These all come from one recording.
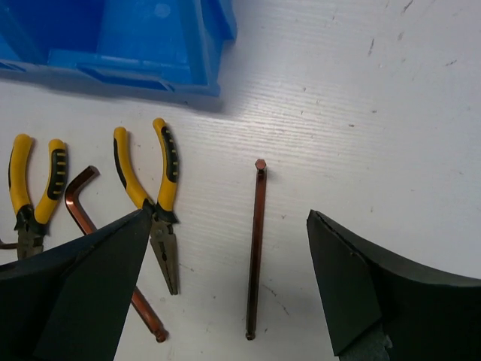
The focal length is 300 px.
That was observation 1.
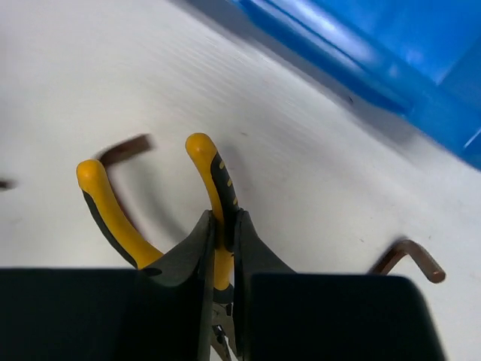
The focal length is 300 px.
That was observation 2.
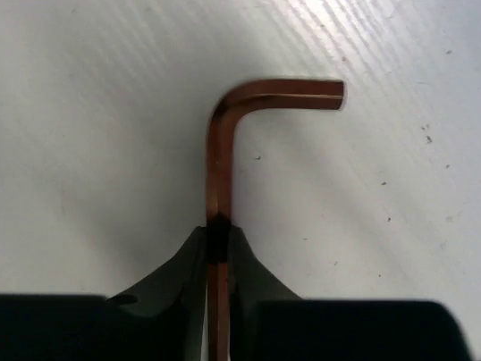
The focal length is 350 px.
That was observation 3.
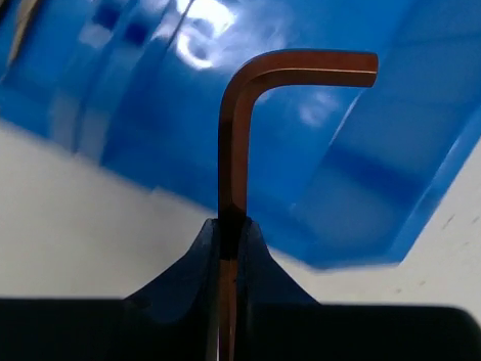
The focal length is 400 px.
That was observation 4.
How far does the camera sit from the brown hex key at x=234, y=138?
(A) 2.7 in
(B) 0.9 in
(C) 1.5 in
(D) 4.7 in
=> D
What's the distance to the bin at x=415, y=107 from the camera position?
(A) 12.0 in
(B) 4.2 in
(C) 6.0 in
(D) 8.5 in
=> D
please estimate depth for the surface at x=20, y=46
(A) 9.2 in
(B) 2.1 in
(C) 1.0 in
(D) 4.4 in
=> A
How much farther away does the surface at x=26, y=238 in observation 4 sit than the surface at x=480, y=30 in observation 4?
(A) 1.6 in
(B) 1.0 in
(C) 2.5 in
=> C
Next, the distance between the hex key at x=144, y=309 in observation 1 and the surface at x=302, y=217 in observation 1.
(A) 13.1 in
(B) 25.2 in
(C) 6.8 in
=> C
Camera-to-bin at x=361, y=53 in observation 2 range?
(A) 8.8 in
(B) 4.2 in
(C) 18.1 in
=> B
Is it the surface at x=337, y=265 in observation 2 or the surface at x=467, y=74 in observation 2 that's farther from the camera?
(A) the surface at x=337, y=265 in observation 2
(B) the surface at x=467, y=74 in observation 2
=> A
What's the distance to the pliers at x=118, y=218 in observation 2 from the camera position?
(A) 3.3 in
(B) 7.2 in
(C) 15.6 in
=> B
